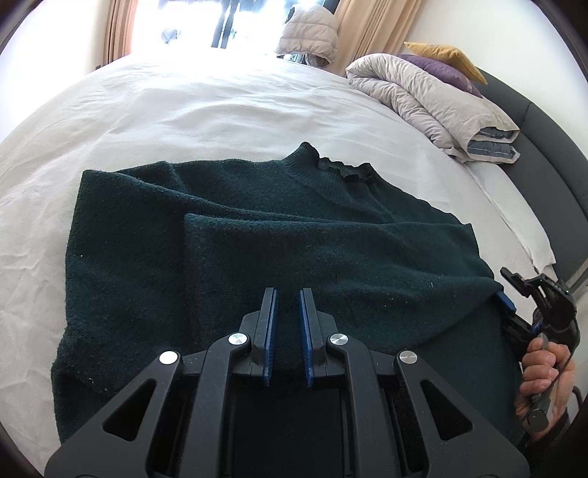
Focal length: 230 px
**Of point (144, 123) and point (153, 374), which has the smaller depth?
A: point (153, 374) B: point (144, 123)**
A

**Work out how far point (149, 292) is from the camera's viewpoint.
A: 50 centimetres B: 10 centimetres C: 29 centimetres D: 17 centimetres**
B

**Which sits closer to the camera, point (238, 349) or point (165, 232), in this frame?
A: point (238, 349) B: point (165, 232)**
A

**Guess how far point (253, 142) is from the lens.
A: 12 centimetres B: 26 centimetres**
B

